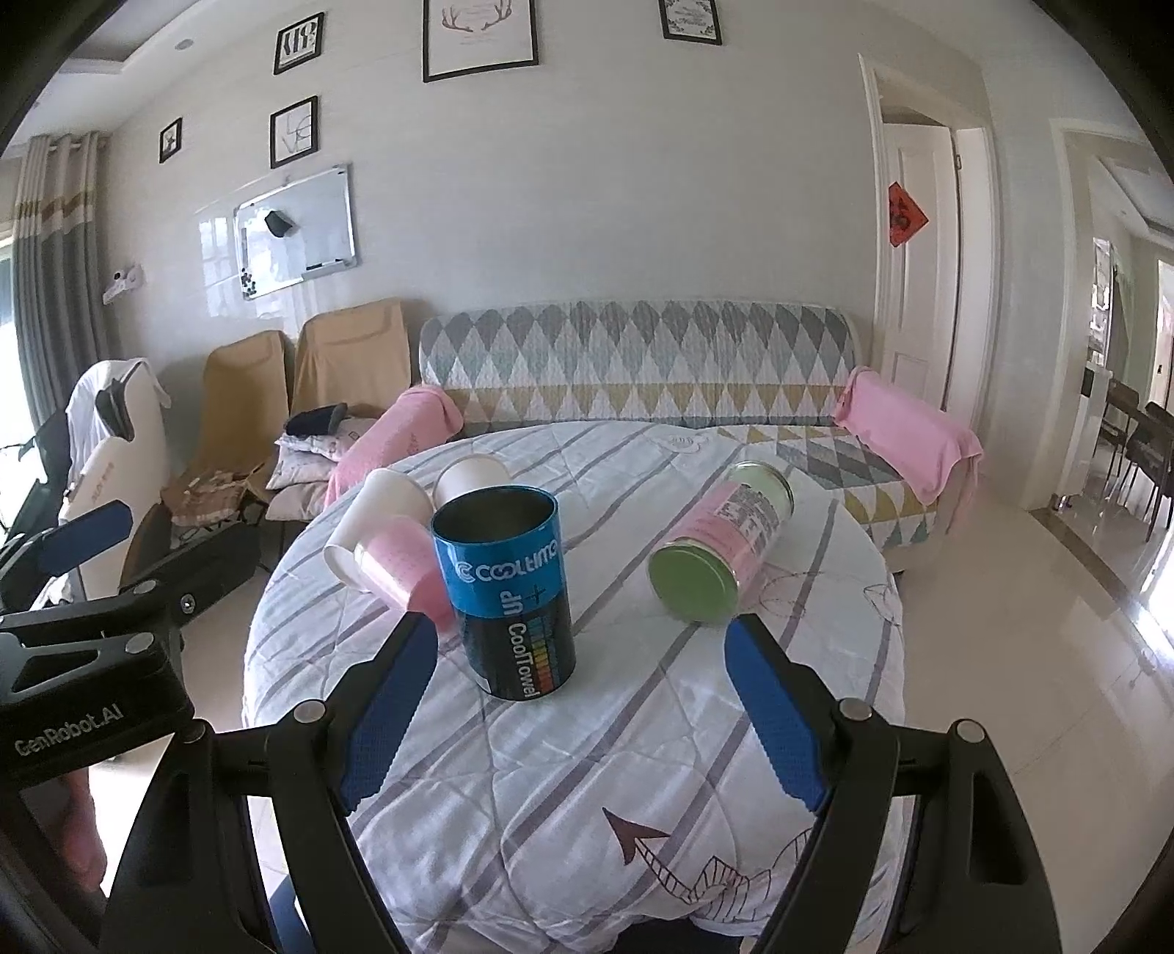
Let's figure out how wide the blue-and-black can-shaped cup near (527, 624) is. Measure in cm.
About 5.7 cm.
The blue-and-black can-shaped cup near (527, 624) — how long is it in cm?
About 11.8 cm.
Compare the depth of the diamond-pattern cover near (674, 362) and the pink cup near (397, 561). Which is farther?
The diamond-pattern cover.
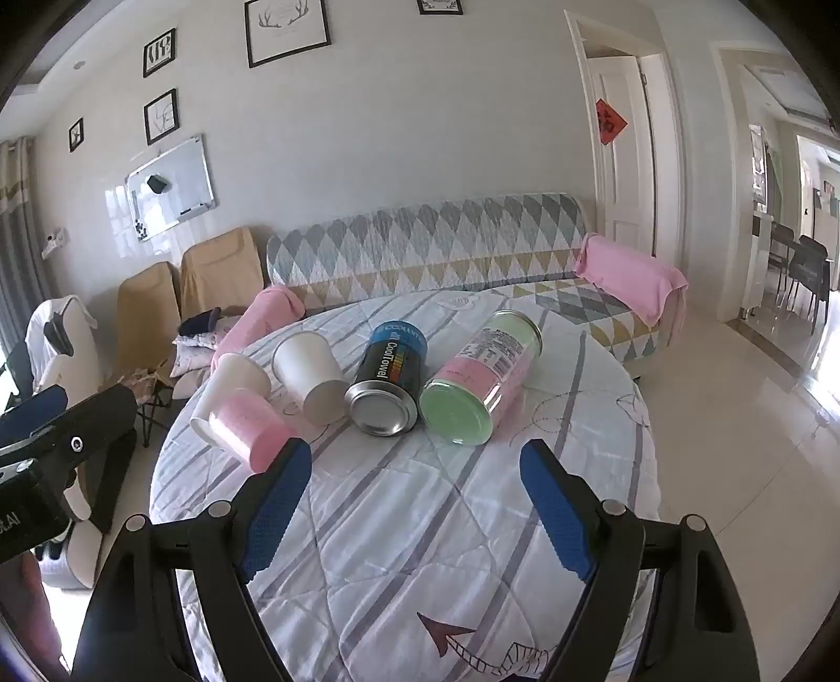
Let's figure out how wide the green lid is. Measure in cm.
About 6.1 cm.
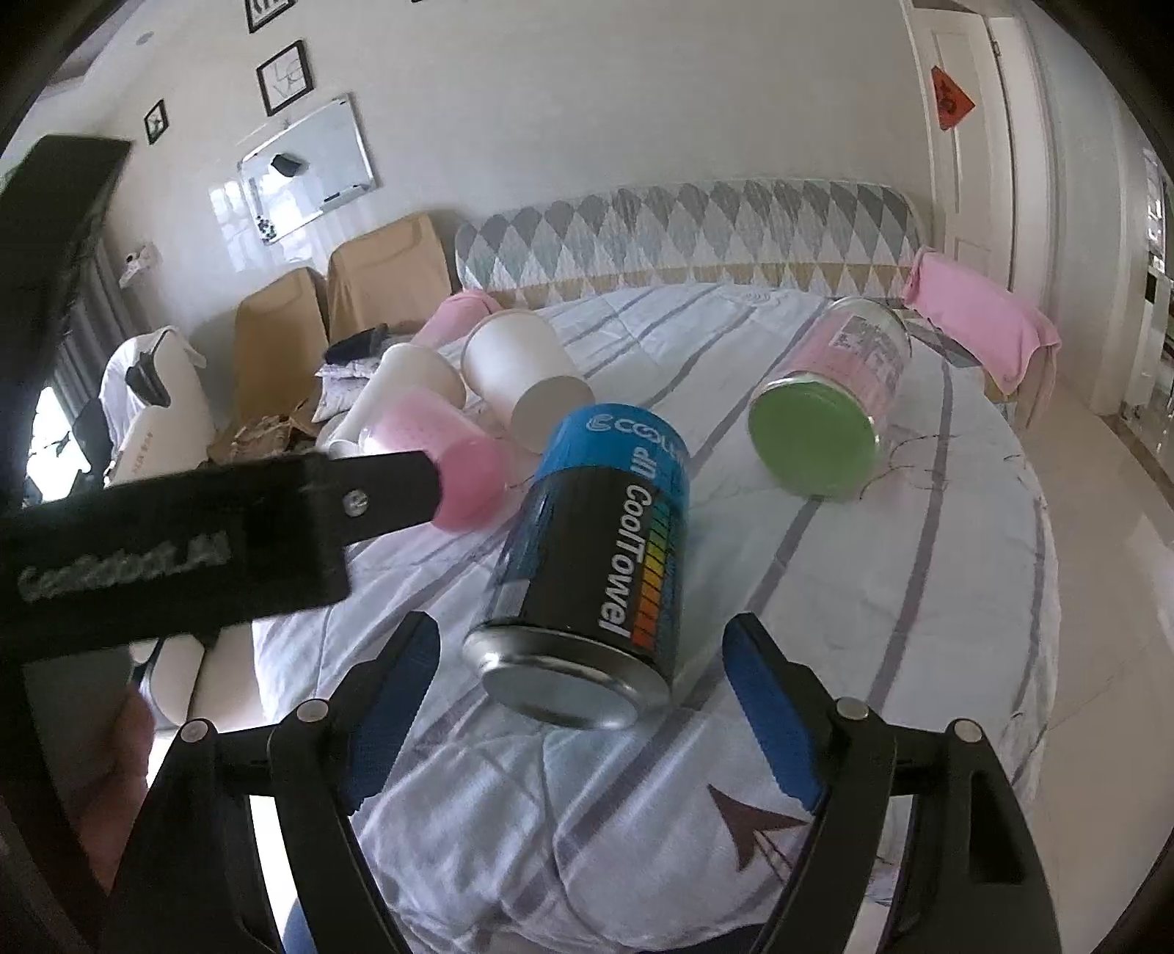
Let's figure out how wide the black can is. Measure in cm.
About 5.7 cm.
